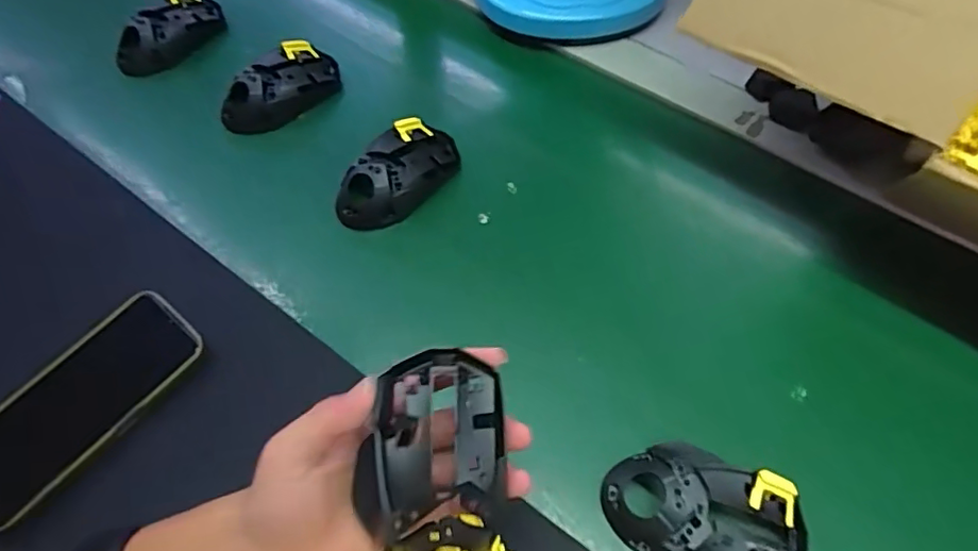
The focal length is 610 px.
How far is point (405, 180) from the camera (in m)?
0.492
